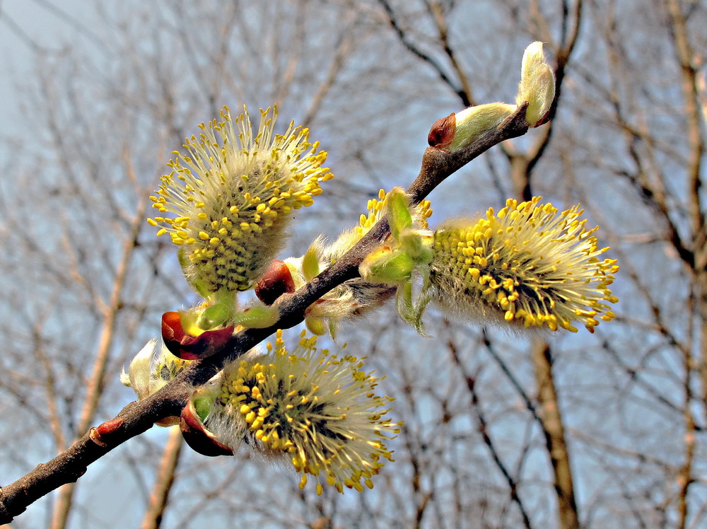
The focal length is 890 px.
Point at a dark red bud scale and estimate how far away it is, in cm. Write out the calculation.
Pixel: (190, 341)
Endpoints: (162, 333), (225, 344)
Apparent size = √((225 - 162)² + (344 - 333)²) = 64 px
True size ≈ 1.1 cm
Distance = focal length · true size / apparent size = 890 · 1.1 / 64 = 15.3 cm
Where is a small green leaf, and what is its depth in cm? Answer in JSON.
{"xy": [388, 267], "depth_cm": 14.7}
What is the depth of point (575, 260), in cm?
16.1
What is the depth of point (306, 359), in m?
0.164
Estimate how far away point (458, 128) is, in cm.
15.1
